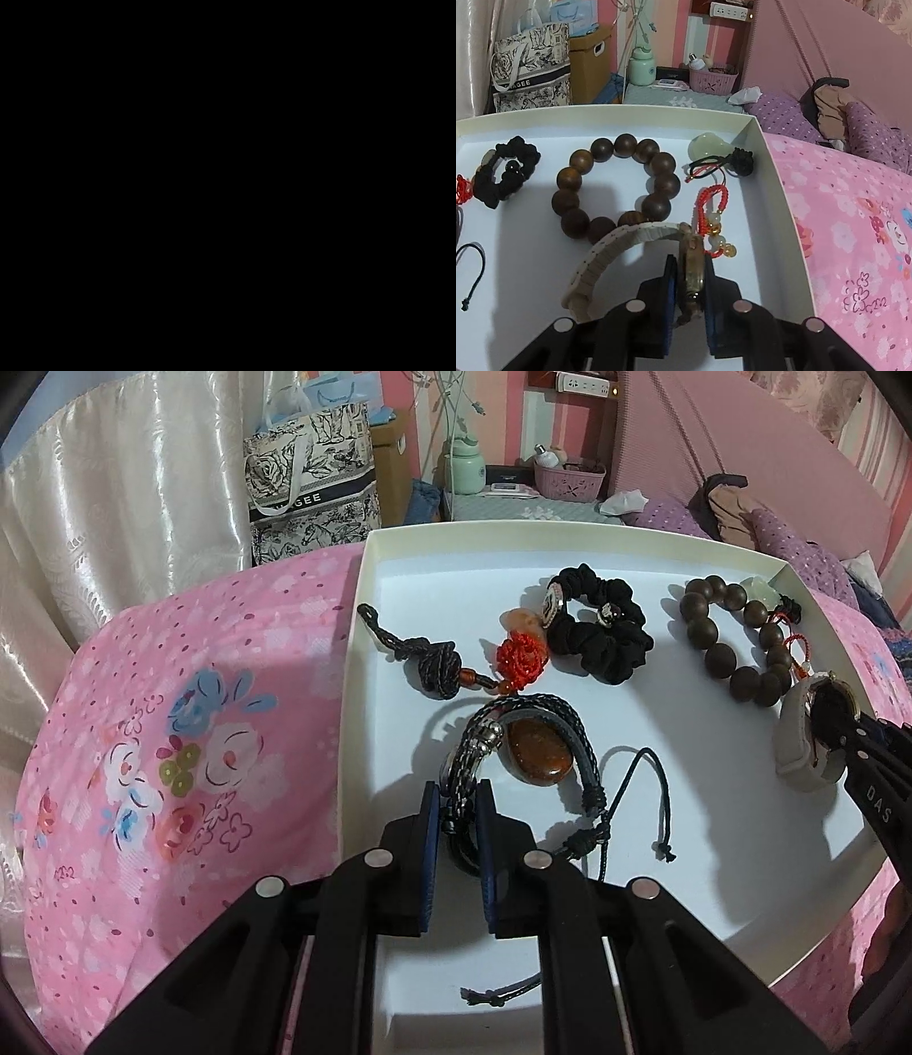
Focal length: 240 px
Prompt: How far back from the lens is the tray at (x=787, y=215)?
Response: Around 5.3 in.

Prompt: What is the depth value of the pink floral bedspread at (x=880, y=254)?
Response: Around 5.7 in.

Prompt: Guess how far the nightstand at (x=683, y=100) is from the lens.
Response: Around 33.9 in.

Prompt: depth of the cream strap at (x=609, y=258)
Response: Around 4.7 in.

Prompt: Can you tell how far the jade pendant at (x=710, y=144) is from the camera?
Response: Around 7.8 in.

